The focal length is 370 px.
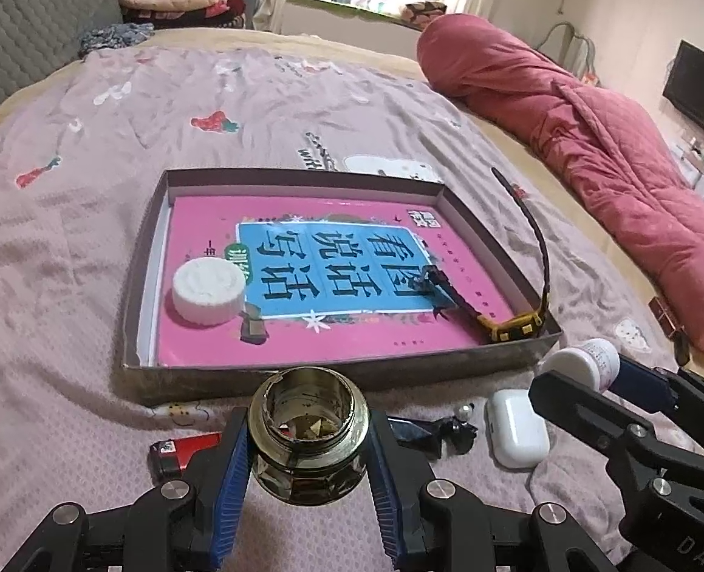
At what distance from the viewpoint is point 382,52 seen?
8.621 ft

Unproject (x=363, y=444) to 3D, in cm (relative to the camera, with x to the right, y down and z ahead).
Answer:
(0.4, 4.6, 10.4)

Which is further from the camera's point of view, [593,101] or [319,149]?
[593,101]

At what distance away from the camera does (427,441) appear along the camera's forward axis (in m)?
0.203

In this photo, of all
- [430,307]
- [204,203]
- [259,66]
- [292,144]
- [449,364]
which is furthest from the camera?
[259,66]

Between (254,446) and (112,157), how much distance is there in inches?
16.06

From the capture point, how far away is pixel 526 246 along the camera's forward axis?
16.93 inches

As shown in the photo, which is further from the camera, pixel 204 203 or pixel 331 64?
pixel 331 64

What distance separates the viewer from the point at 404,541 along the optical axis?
2.50 inches

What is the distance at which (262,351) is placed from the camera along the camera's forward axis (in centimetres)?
22.3

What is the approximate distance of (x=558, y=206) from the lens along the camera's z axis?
0.640 m

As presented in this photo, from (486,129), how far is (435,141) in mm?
381

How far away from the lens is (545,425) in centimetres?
23.1

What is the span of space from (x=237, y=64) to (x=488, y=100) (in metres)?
0.712

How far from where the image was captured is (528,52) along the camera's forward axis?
0.846m

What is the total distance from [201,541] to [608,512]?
29.0 cm

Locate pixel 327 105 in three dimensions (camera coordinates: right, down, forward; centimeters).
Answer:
(-3.7, -32.4, 61.6)

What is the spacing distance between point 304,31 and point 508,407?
2.963m

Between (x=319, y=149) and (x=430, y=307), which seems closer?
(x=430, y=307)

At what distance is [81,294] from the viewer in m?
0.215

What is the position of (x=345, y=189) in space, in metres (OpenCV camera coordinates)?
(-0.005, -0.101, 0.384)

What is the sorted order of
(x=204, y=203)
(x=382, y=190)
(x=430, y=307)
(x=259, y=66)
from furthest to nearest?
(x=259, y=66)
(x=382, y=190)
(x=204, y=203)
(x=430, y=307)

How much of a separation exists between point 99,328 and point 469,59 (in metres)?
1.093
